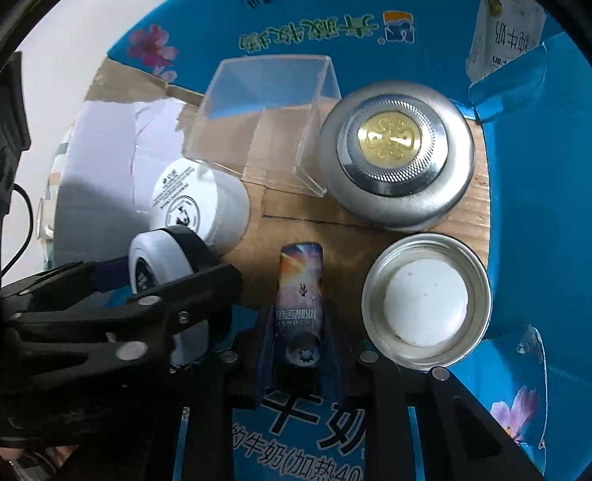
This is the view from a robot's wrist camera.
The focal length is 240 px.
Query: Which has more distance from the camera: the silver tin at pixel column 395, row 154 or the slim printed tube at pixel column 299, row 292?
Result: The slim printed tube.
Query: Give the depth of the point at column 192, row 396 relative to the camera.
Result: About 5.2 cm.
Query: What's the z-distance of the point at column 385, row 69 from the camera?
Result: About 10.2 cm.
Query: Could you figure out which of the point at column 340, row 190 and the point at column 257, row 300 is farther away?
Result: The point at column 257, row 300.
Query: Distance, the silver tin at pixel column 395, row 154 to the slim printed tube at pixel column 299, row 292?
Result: About 7.3 cm.
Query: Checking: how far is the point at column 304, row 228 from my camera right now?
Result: About 14.0 cm.
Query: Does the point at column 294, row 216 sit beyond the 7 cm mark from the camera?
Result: Yes.
